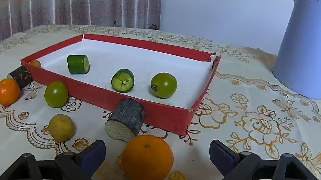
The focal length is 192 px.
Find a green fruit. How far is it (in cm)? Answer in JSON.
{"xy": [164, 85], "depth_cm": 24.7}
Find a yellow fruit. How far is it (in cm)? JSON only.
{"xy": [61, 127], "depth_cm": 17.6}
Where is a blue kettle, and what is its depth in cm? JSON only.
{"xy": [312, 47], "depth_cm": 27.2}
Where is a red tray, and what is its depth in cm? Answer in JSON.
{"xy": [98, 93], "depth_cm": 22.0}
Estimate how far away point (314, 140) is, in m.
0.198
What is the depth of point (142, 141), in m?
0.152
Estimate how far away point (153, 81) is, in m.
0.255
